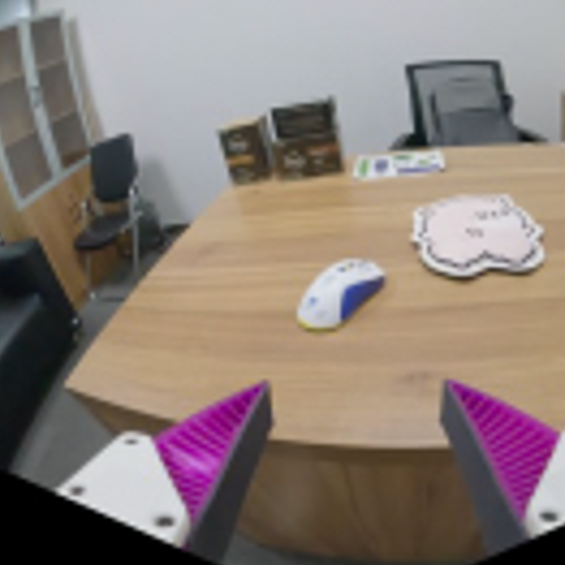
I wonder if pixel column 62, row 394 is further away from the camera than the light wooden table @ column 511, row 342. Yes.
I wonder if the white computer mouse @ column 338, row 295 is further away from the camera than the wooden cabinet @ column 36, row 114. No.
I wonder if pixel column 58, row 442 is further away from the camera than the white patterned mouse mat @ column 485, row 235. Yes.
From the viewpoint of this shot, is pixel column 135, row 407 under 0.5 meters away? Yes.
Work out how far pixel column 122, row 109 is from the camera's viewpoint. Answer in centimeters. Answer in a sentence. The z-distance from the camera to pixel column 122, row 109 is 232.1 centimeters.
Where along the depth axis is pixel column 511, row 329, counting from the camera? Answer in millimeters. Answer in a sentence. The camera is separated from pixel column 511, row 329 by 305 millimeters.
